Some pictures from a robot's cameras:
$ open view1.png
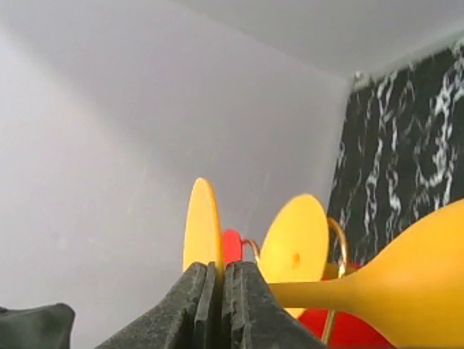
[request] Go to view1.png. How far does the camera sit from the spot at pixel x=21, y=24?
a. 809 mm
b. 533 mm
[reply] a
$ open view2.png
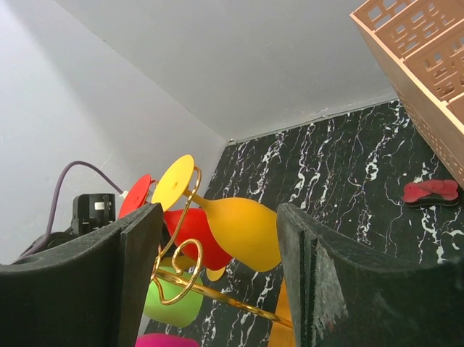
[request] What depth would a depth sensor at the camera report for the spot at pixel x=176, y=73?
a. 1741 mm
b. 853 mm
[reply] b
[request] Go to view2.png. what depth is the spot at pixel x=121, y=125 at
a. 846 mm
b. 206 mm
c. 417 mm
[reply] a
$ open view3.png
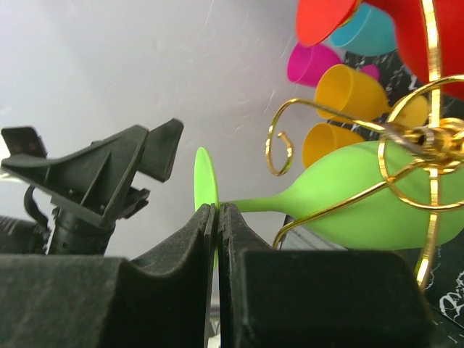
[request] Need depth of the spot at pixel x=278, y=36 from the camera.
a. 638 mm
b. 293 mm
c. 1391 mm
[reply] a
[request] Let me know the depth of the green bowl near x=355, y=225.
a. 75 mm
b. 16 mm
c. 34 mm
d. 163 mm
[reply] d
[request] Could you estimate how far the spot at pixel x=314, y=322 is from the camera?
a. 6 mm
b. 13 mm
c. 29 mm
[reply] c
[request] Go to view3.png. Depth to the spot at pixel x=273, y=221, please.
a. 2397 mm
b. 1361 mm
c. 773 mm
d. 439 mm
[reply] c
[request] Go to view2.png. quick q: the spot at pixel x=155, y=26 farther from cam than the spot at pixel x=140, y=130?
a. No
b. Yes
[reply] a
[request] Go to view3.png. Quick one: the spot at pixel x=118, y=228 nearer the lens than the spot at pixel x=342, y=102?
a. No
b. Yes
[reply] a
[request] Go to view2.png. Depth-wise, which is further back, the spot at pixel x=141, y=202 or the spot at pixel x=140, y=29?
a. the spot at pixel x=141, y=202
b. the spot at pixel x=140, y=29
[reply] b
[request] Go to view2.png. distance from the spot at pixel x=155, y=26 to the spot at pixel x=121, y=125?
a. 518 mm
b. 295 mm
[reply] b
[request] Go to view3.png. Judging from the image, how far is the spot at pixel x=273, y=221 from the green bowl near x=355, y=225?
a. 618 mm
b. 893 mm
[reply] a
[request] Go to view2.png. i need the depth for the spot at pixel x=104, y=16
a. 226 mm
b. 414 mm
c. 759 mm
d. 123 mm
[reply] c
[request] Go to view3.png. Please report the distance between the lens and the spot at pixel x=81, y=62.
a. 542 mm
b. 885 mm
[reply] a
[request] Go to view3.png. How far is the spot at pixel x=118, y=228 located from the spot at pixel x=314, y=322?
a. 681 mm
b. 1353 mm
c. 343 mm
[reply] a
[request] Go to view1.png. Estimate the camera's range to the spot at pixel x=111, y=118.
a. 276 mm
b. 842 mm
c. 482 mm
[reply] b
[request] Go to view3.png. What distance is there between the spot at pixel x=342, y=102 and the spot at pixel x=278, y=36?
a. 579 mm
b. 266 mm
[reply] b
